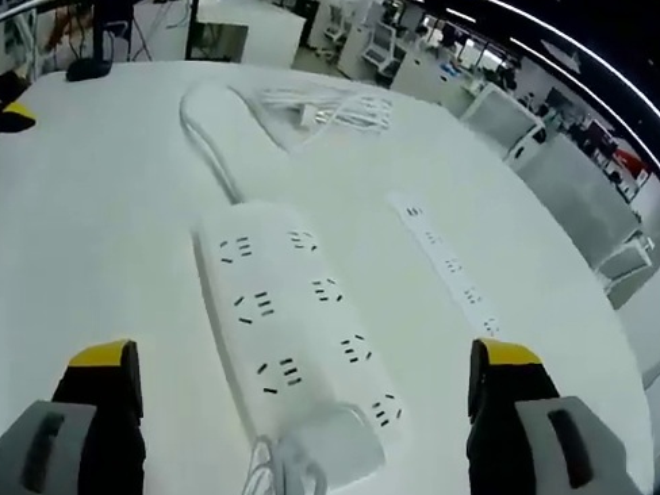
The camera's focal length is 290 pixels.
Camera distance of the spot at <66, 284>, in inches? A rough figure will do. It's about 5 inches away.
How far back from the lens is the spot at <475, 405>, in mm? About 80 millimetres.
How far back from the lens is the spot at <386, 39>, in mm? I'd say 2481 millimetres.
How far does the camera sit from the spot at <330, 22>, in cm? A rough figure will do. It's about 321 centimetres away.
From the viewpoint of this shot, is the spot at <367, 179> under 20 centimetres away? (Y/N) N
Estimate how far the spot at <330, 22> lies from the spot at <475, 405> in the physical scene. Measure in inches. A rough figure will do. About 180 inches apart.
